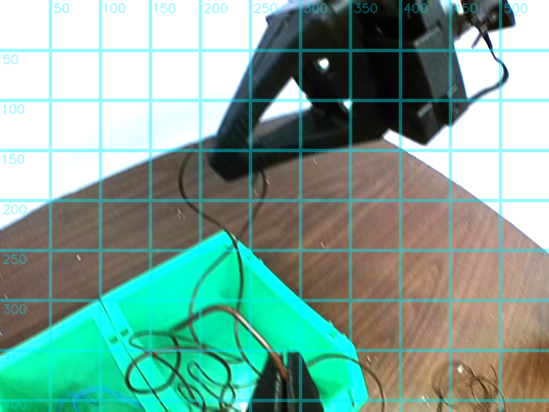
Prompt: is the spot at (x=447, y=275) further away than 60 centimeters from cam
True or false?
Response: False

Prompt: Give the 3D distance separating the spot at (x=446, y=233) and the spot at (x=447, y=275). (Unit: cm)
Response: 8.7 centimeters

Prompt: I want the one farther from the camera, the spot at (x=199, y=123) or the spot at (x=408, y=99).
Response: The spot at (x=199, y=123)

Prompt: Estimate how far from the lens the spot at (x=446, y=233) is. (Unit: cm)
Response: 39.9 centimeters

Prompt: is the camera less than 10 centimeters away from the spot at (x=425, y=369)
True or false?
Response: False

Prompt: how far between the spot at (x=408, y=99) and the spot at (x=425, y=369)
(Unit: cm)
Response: 26.7 centimeters

